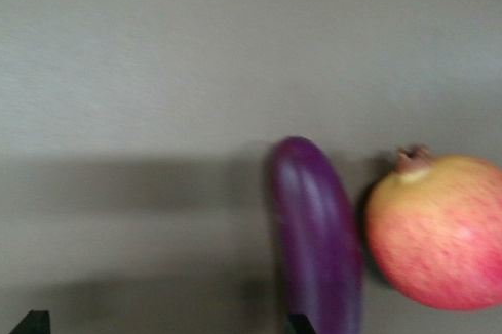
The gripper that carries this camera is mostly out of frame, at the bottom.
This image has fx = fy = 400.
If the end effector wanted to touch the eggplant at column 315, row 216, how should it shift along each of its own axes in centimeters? right: 7.0 / up: 3.7 / forward: 3.3
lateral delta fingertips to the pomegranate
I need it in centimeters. right: 12.1
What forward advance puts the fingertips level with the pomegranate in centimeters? 1.5
